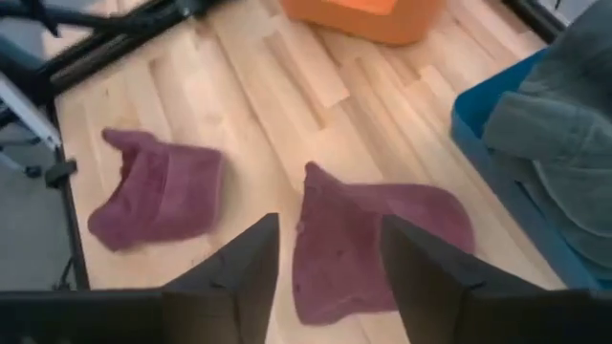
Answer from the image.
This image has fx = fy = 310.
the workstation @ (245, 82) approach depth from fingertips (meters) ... 0.419
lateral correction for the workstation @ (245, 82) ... left
